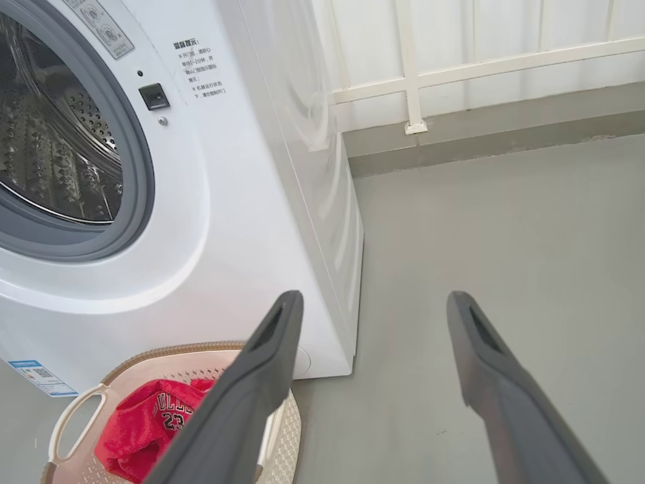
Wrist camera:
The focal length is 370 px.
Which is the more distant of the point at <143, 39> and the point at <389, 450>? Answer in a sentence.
My answer is the point at <389, 450>.

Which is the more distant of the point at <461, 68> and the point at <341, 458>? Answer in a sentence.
My answer is the point at <461, 68>.

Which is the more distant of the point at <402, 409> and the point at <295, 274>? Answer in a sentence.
My answer is the point at <402, 409>.

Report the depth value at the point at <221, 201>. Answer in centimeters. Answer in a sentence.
The camera is 42.9 centimeters from the point at <221, 201>.

